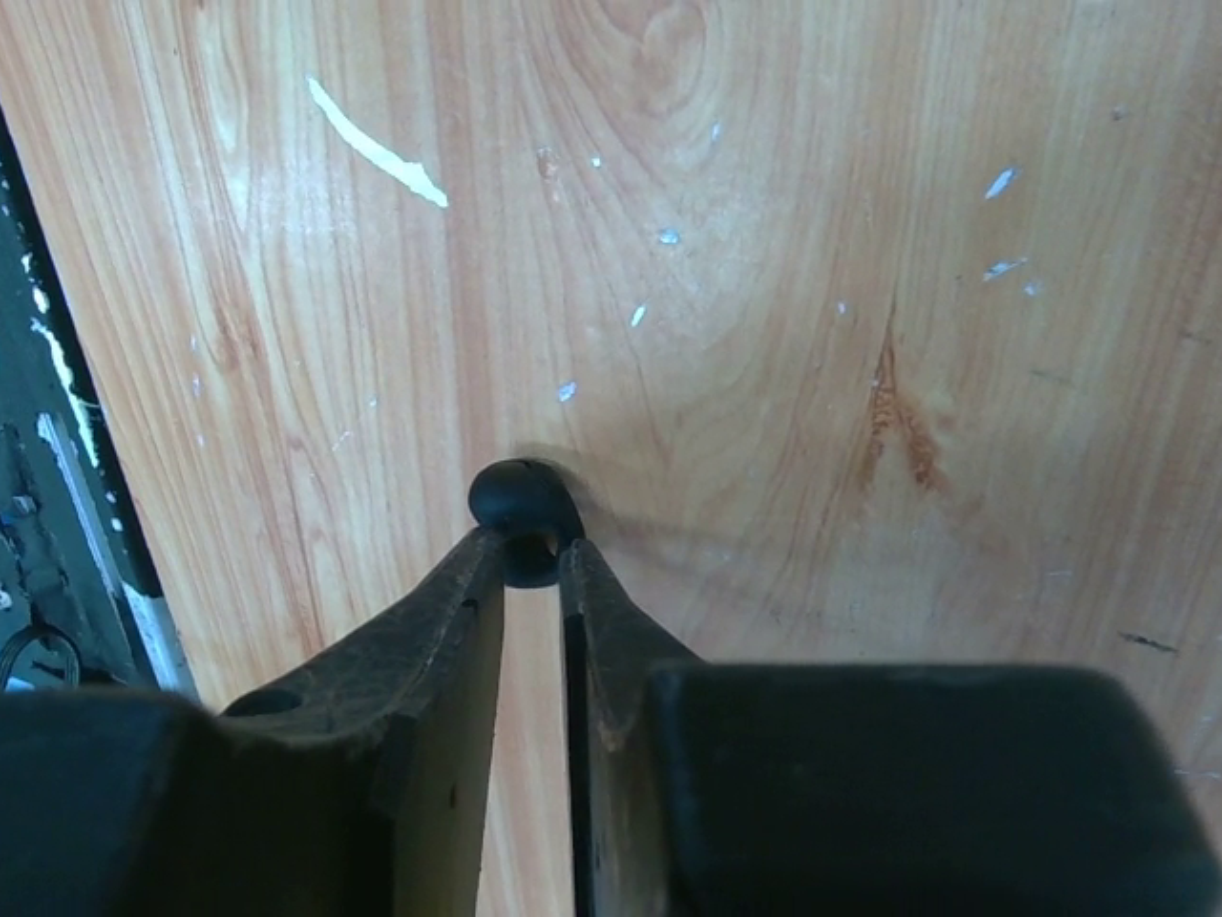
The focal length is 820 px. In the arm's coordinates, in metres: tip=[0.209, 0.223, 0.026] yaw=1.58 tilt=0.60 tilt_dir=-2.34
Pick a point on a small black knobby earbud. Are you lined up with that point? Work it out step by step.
Small black knobby earbud: at (514, 497)
Spot straight below the gripper: (551, 530)
Offset right in the image ≈ -0.008 m
Offset up in the image ≈ 0.006 m
Image right, in the arm's axes = (cos(yaw), sin(yaw)) = (cos(1.58), sin(1.58)) = (-0.009, 1.000)
Image up, in the arm's axes = (-sin(yaw), cos(yaw)) = (-1.000, -0.009)
Move = offset right · image right + offset up · image up = -0.008 · (-0.009, 1.000) + 0.006 · (-1.000, -0.009) = (-0.006, -0.008) m
Goal = tip + move = (0.209, 0.223) + (-0.006, -0.008) = (0.203, 0.215) m
Distance to move = √((-0.006)² + (-0.008)²) = 0.010 m
Lined up (within 0.02 m)? 0.010 < 0.02, so yes
